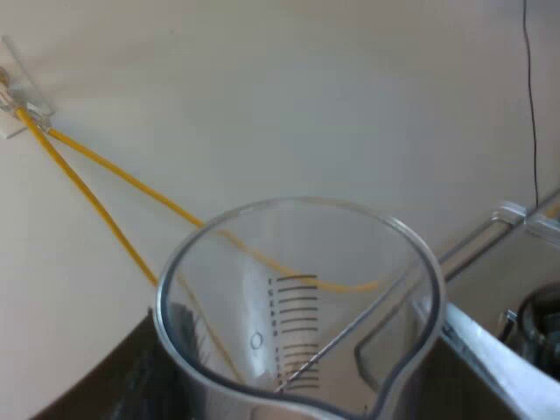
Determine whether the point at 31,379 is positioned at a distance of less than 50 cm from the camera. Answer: no
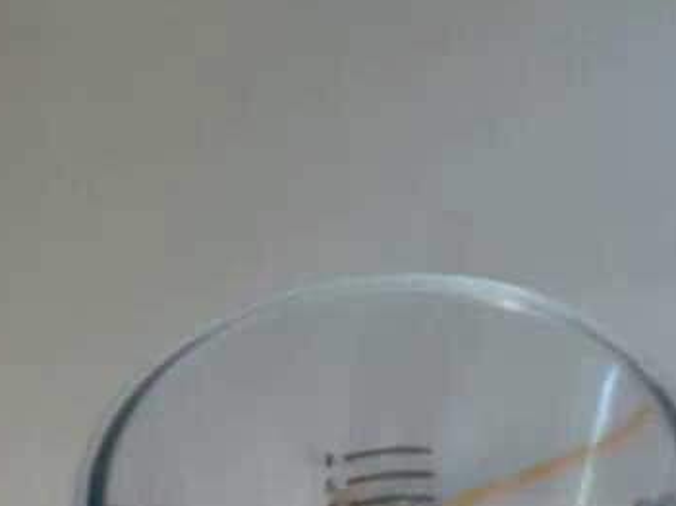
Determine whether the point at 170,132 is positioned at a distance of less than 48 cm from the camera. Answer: no
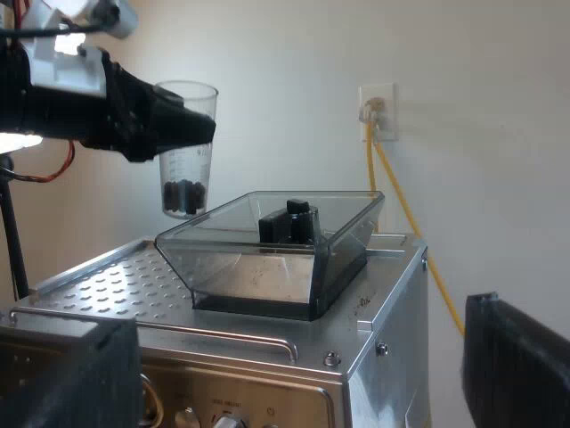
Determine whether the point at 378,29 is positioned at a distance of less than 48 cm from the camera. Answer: no
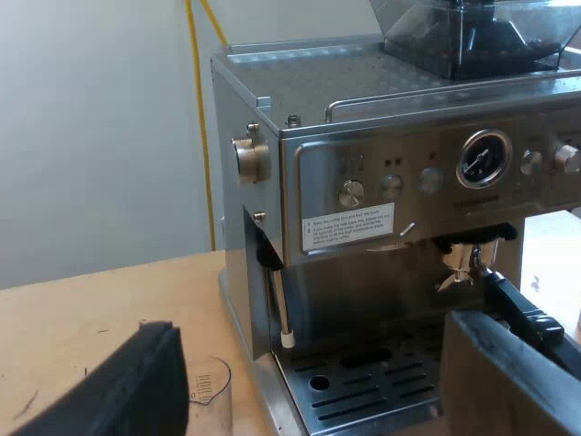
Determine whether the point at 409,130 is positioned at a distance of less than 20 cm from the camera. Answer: no
